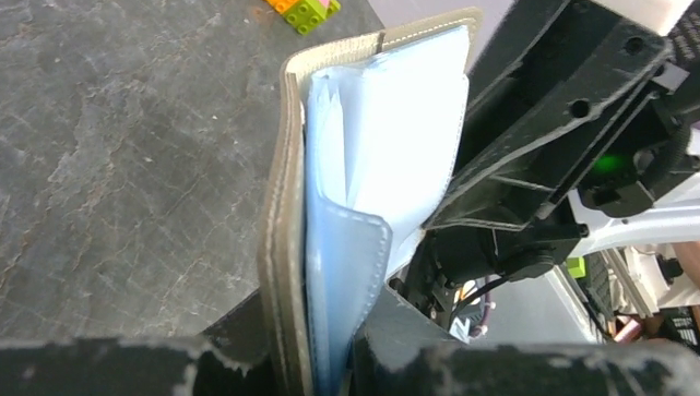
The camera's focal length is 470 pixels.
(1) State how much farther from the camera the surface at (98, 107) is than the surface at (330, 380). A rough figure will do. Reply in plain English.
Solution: The distance from the camera to the surface at (98, 107) exceeds that to the surface at (330, 380) by 20 cm.
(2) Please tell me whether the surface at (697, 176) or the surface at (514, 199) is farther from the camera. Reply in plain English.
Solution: Between the surface at (697, 176) and the surface at (514, 199), the more distant from the lens is the surface at (697, 176).
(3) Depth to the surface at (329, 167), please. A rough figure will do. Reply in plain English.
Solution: The surface at (329, 167) is at a depth of 9 cm.
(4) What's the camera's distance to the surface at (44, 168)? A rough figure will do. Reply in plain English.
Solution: The camera is separated from the surface at (44, 168) by 24 cm.
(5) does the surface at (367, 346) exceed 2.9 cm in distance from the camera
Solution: yes
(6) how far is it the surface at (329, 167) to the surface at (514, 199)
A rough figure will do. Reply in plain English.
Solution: The vector from the surface at (329, 167) to the surface at (514, 199) has a length of 16 cm.
